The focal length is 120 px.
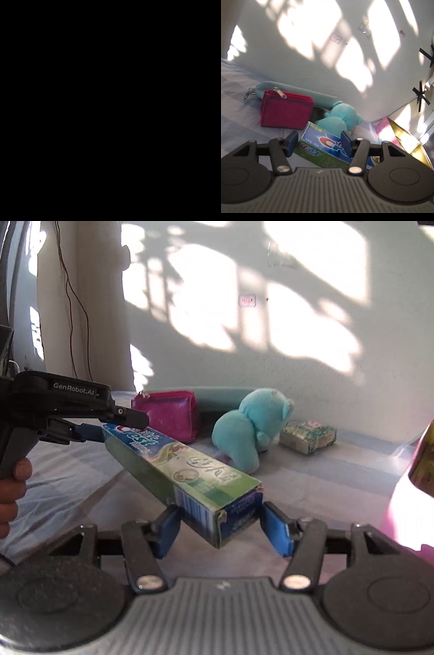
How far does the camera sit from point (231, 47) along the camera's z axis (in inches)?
11.32

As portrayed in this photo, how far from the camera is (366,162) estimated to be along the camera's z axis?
68 millimetres

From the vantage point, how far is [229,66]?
0.283 metres

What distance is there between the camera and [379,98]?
0.470 metres

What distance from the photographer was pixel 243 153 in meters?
0.070

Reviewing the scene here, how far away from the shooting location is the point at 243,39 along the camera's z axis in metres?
0.285

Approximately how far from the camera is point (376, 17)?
0.964 ft

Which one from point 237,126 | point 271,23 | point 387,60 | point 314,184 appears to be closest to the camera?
point 314,184

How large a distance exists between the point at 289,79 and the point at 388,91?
1.271ft

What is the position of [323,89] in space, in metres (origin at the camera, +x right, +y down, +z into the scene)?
(-0.014, -0.059, 0.424)

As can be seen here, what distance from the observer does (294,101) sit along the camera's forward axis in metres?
0.219

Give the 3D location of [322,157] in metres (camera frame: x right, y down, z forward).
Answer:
(-0.005, 0.055, 0.124)

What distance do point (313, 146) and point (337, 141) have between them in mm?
34

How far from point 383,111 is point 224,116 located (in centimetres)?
56.3

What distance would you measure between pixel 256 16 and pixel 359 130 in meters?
0.514

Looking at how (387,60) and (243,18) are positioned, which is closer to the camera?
(243,18)

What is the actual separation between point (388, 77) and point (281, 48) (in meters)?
0.395

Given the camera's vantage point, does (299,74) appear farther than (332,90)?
No

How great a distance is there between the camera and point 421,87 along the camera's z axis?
1.511 feet

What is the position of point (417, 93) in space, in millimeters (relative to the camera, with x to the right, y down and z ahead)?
(439, -61, 477)

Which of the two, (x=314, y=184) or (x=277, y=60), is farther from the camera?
(x=277, y=60)

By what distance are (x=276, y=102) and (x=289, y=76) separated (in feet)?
0.676

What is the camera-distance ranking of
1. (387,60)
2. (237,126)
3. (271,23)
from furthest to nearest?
(387,60)
(271,23)
(237,126)
